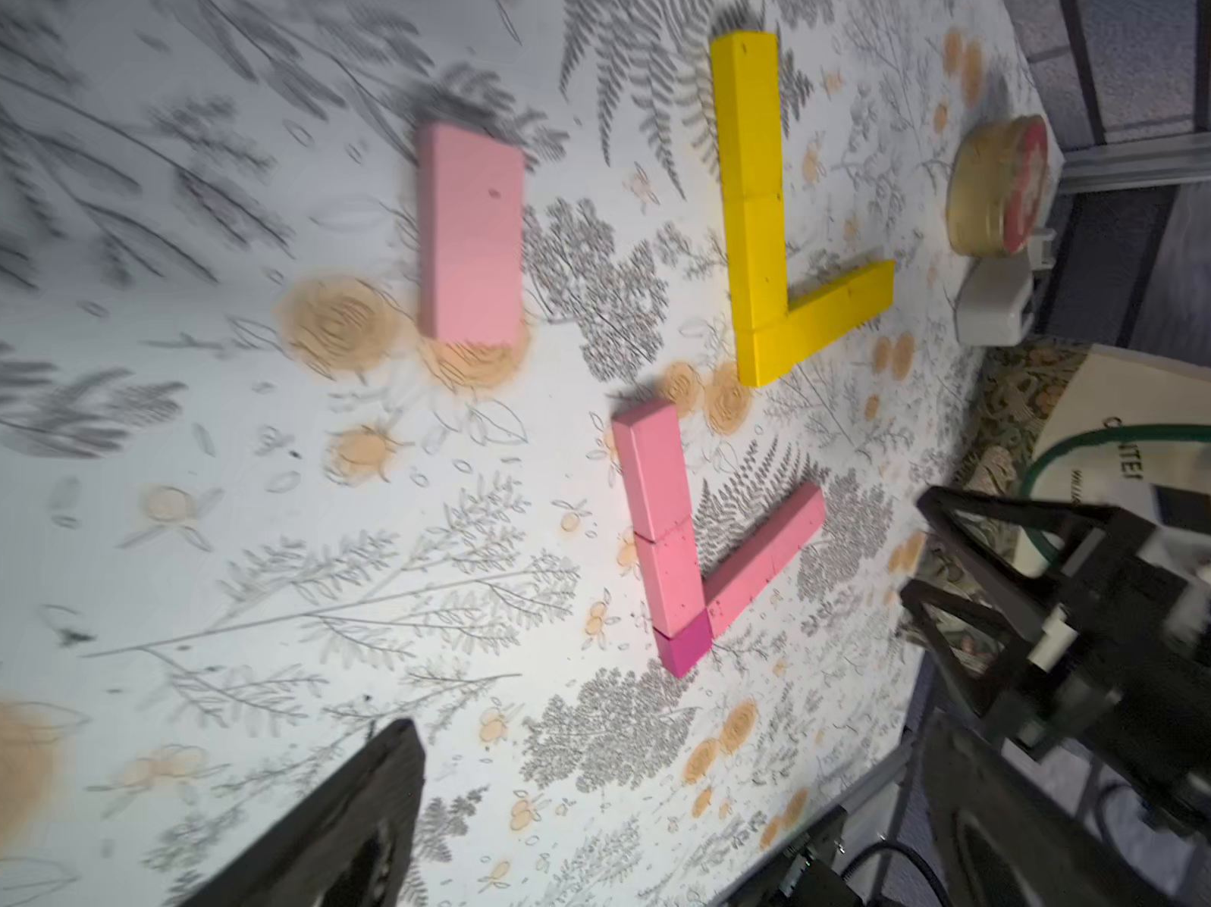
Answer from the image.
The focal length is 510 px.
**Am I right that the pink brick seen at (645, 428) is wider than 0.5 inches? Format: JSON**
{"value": true}

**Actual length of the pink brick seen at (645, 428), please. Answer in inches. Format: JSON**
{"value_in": 2.5}

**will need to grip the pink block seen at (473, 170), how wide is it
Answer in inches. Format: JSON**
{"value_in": 1.2}

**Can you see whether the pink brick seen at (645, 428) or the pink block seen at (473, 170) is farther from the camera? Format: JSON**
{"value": "pink brick"}

